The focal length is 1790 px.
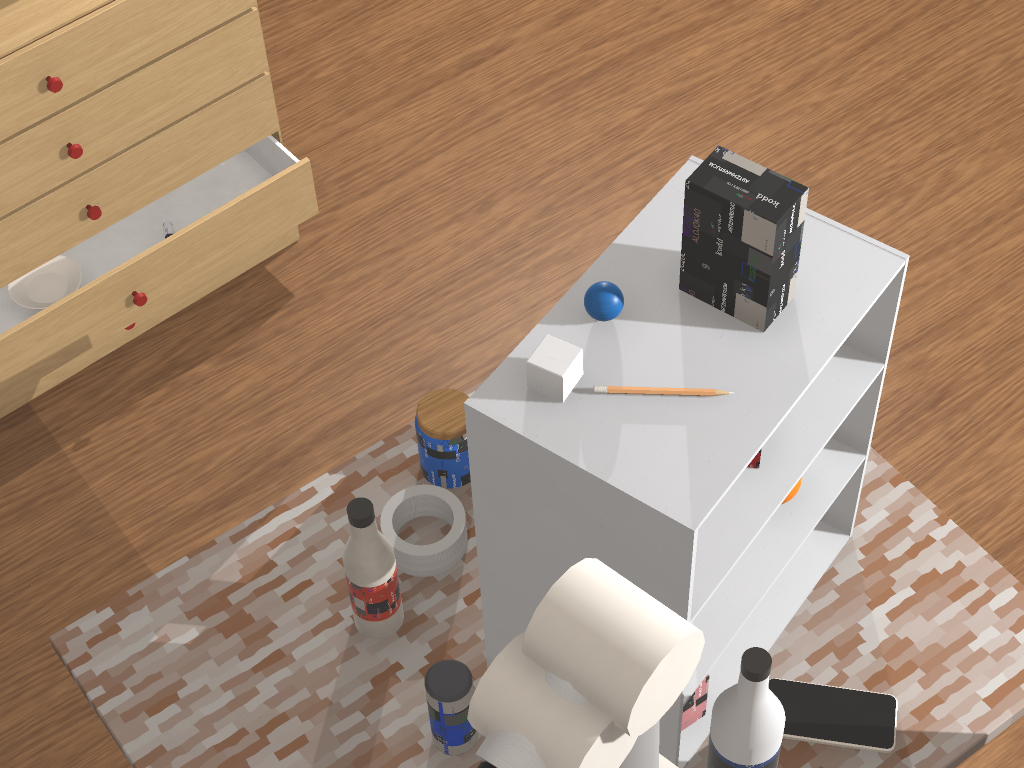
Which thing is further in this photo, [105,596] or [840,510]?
[105,596]

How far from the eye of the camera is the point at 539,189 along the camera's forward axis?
12.572 ft

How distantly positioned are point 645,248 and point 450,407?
1.523 ft

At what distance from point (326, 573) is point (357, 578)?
0.17 m

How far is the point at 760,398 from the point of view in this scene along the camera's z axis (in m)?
1.71

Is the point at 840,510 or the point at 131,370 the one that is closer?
the point at 840,510

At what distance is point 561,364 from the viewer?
5.542ft

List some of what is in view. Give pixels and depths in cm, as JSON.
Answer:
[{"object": "jar", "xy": [443, 438], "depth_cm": 219.2}, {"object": "box", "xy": [741, 237], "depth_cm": 168.0}]

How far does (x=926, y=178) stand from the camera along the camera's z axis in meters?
3.81

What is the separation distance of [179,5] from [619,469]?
1799 mm

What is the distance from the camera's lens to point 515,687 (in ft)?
5.16

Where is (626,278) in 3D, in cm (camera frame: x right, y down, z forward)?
(11.6, -10.7, 180.8)

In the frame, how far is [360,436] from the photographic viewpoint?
3.43 m

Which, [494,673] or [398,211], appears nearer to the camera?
[494,673]

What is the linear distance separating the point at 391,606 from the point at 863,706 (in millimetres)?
559

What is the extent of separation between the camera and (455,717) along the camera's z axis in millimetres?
1968

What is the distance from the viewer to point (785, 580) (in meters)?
2.17

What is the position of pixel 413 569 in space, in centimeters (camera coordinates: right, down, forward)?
(-12.0, 22.7, 218.4)
